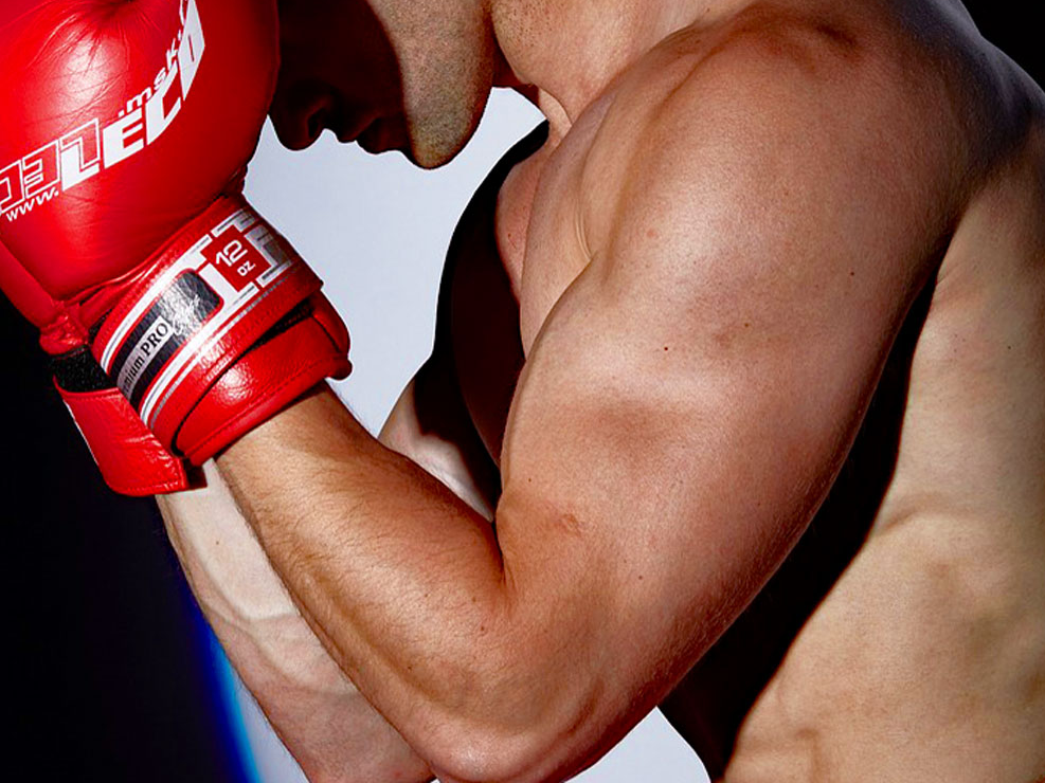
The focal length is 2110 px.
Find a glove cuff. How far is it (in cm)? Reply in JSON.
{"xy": [216, 331], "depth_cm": 100.0}
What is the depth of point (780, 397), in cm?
93.9
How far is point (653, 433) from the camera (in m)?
0.938
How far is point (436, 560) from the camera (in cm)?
98.0
